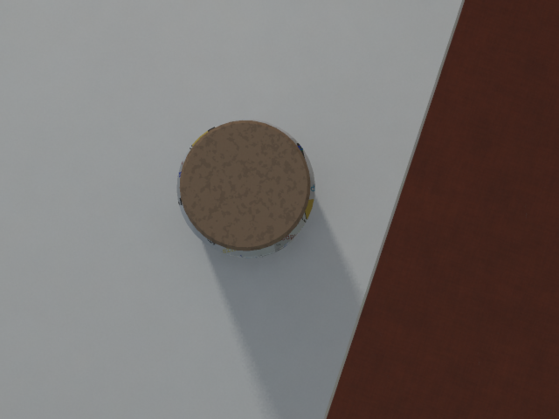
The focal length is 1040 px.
How far into the scene is the spot at pixel <123, 168>, counting from the camera, in centimeters? Round it.
Answer: 75
I'd like the distance from the camera to the spot at pixel <78, 298>. [centimeters] Round it.
Answer: 74
quick q: the jar near <245, 188> farther from cam than the spot at pixel <162, 25>?
Answer: No
How far is the spot at pixel <230, 140> from where the picture was taken, in centimeters? Round it.
Answer: 63
The spot at pixel <19, 367> is how far from the camera, in centimeters? Round it.
Answer: 74
How far does the spot at pixel <281, 177> lie from the point of view of this shot, in centimeters? Round it.
Answer: 63
